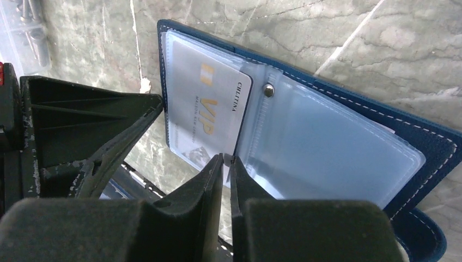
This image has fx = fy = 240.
the navy-blue folding card holder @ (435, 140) L-R distance from jaws: Right 8.1 cm
